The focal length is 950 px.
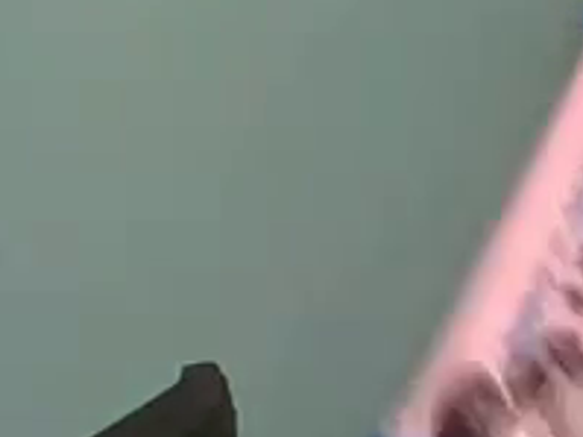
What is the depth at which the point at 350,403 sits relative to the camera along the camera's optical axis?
0.123 metres

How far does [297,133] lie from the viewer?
14.4cm

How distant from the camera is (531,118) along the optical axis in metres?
0.140

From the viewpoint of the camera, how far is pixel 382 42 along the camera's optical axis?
0.151 meters

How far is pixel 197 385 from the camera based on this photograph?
3.92 inches

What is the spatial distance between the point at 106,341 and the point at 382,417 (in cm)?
3.9

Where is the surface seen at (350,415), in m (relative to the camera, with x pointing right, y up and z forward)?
(0.008, -0.025, 0.122)

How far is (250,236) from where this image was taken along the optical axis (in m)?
0.136

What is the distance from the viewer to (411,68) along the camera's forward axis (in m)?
0.147

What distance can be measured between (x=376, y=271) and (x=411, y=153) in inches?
0.78

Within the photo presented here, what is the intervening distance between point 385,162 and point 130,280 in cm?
4.0

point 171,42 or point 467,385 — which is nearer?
point 467,385

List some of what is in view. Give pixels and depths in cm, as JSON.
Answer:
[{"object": "white-and-blue bar", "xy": [578, 303], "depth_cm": 12.1}]

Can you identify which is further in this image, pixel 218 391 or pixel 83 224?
pixel 83 224

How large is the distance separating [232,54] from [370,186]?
0.107 feet

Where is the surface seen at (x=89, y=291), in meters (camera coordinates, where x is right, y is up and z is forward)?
(-0.028, -0.010, 0.134)

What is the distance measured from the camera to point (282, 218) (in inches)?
5.39
